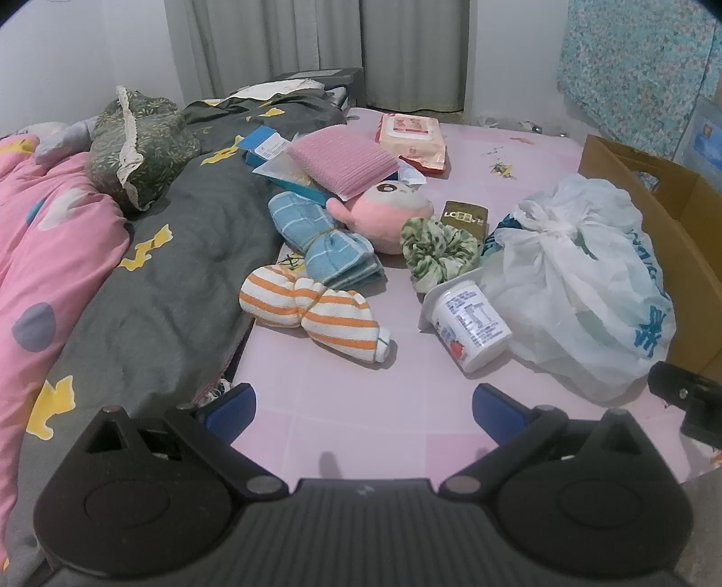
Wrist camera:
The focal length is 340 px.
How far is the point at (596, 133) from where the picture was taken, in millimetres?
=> 1291 mm
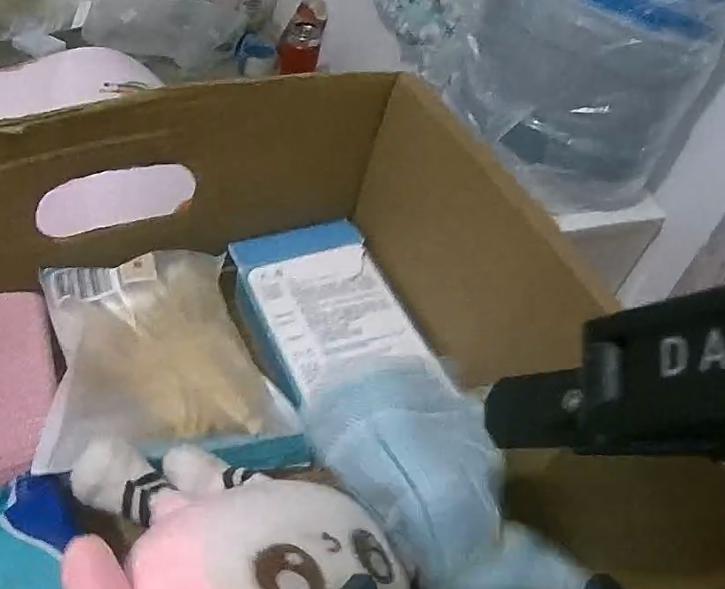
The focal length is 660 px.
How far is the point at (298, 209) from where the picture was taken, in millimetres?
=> 348 mm
